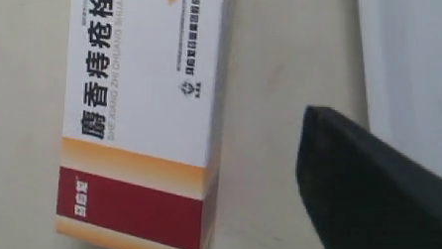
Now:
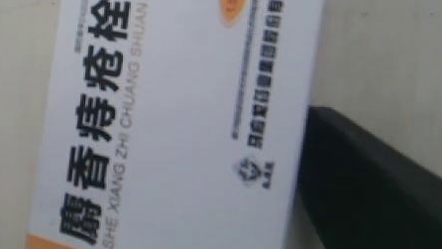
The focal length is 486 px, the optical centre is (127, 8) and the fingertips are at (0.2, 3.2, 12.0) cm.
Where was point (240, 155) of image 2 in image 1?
[182, 79]
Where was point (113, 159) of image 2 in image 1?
[110, 88]
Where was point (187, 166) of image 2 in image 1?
[153, 88]
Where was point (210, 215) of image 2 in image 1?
[167, 115]
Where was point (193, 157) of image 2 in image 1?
[156, 83]
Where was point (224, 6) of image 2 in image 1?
out of view
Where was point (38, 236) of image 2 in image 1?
[69, 137]
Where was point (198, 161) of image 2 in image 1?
[158, 85]
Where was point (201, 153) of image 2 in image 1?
[160, 80]
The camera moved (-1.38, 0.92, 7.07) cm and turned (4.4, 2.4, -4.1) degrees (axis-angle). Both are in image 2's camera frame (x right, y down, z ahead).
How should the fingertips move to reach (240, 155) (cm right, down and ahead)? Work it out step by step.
Same point in image 1: (182, 79)
Lens distortion: small
Without the rotation = (182, 79) rotated by (-4.4, -2.4, 4.1) degrees = (156, 120)
Shift in x = 156 - 240 = -84 px
Pixels from centre = 156 - 127 = 29 px
Depth = (focal length * move right - pixels from centre * move ahead) / shift = (486 * (-1.38) - 29 * 7.07) / (-84) = (-670.68 - 205.03) / (-84) = -875.71 / (-84) = 10.4 cm
Right of the camera = (x - centre x) * depth / focal length = (240 - 127) * 10.4 / 486 = 2.4 cm
Down from the camera = (y - centre y) * depth / focal length = (155 - 8) * 10.4 / 486 = 3.1 cm
Offset = (right, down, depth) - fingertips = (2.4, 3.1, 10.4) - (0.2, 3.2, 12.0) = (2.2, -0.1, -1.6) cm
Between the fingers? maybe
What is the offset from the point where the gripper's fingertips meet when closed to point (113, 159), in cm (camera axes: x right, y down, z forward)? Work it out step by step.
Same point in image 1: (110, 88)
Lens distortion: small
Without the rotation = (110, 88) rotated by (-4.4, -2.4, 4.1) degrees = (82, 125)
Shift in y = 125 - 159 = -34 px
Pixels from centre = 125 - 8 = 117 px
Depth = (focal length * move down - pixels from centre * move ahead) / shift = (486 * 0.92 - 117 * 7.07) / (-34) = (447.12 - 827.19) / (-34) = -380.07 / (-34) = 11.2 cm
Right of the camera = (x - centre x) * depth / focal length = (113 - 127) * 11.2 / 486 = -0.3 cm
Down from the camera = (y - centre y) * depth / focal length = (159 - 8) * 11.2 / 486 = 3.5 cm
Offset = (right, down, depth) - fingertips = (-0.3, 3.5, 11.2) - (0.2, 3.2, 12.0) = (-0.5, 0.3, -0.8) cm
Between the fingers? yes
